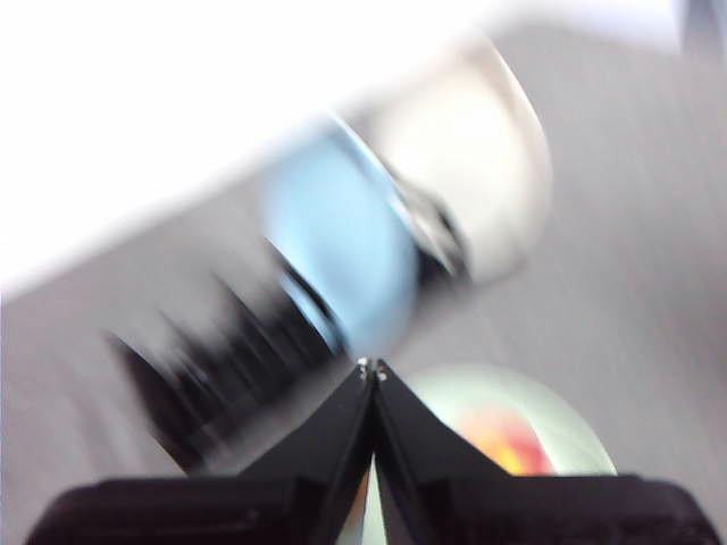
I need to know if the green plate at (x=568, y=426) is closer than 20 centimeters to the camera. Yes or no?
no
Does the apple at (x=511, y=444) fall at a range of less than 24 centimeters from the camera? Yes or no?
no
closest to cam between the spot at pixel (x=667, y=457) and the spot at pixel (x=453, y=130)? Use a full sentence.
In the comparison between the spot at pixel (x=667, y=457) and the spot at pixel (x=453, y=130), the closer to the camera is the spot at pixel (x=667, y=457).
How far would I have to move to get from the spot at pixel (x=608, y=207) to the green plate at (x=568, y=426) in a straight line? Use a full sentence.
From the spot at pixel (x=608, y=207) to the green plate at (x=568, y=426) it is 30.1 centimeters.
